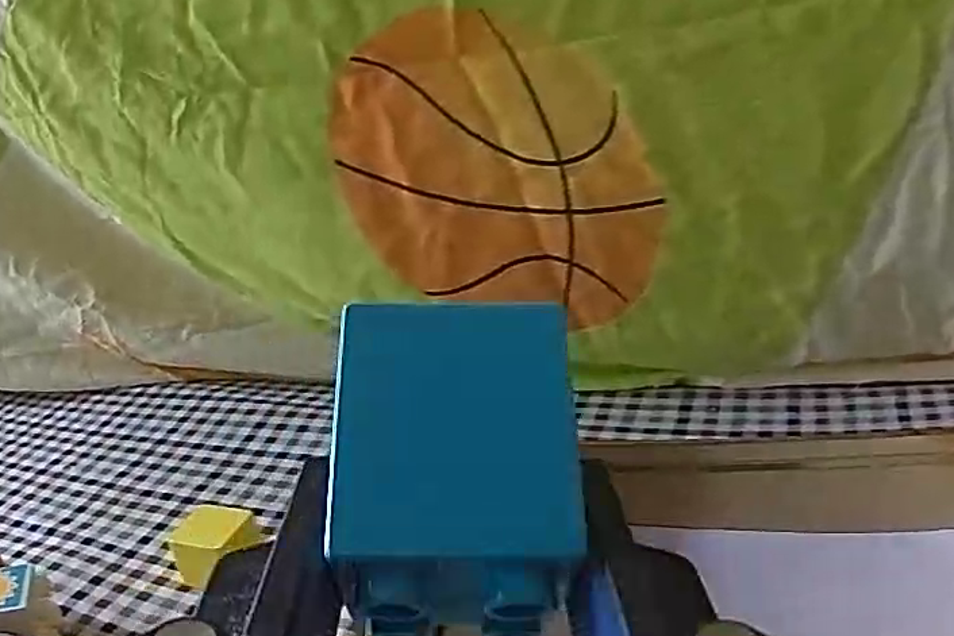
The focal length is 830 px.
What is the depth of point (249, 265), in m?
0.445
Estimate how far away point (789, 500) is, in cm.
28.1
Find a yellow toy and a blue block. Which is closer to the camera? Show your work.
Yellow toy: pixel (216, 530), depth ≈ 32.1 cm
Blue block: pixel (456, 517), depth ≈ 9.6 cm
Compare the depths: 9.6 < 32.1
Closer to the camera: blue block
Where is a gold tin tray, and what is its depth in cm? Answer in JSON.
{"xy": [914, 481], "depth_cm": 26.4}
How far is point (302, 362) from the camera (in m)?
0.484
